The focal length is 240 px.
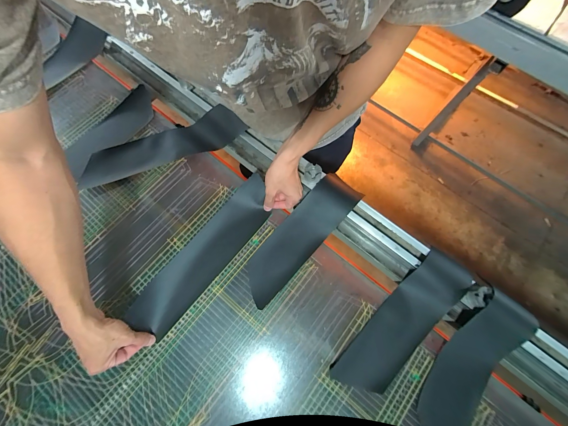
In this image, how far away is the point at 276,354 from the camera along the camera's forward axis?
448 millimetres

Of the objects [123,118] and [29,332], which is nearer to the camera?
[29,332]

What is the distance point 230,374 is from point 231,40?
0.512 metres

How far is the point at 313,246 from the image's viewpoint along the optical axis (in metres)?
0.510

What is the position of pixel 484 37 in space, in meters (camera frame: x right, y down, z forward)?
(0.662, -0.581, 0.788)

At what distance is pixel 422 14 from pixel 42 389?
833 mm

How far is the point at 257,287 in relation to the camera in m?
0.483

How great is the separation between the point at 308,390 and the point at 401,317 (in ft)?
0.723

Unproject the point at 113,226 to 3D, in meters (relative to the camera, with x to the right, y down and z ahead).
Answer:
(-0.372, 0.030, 0.523)

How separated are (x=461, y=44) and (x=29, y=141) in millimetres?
2535

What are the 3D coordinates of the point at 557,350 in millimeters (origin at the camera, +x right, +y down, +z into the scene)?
(469, 235, 409)

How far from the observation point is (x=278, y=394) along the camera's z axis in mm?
429

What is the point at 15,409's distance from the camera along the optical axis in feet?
1.398

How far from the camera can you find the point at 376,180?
4.711 ft

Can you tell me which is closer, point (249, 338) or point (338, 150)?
point (249, 338)

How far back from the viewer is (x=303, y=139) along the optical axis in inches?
16.64

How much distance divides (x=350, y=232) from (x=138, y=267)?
458 mm

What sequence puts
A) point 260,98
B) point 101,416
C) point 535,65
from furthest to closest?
point 535,65, point 101,416, point 260,98

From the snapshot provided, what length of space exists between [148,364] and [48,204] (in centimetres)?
33.1

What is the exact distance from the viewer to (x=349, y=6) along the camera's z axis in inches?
8.75

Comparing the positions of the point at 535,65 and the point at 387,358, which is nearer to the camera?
the point at 387,358

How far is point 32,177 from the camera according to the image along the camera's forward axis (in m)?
0.275

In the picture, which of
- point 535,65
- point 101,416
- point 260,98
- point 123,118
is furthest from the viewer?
point 535,65
